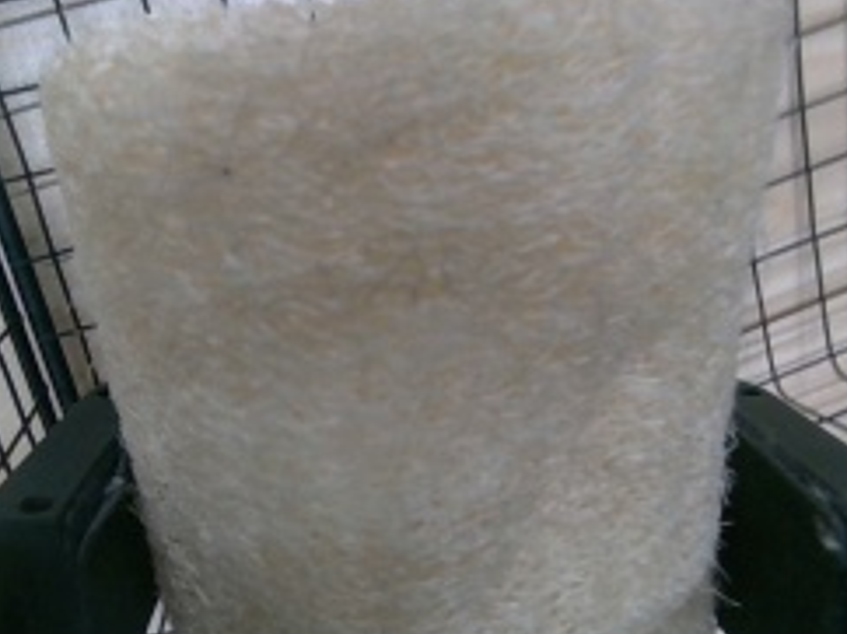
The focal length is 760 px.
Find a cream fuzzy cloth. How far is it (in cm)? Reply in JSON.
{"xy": [411, 187], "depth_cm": 4.9}
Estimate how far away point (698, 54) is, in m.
0.050
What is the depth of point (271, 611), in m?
0.064
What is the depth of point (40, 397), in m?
0.133
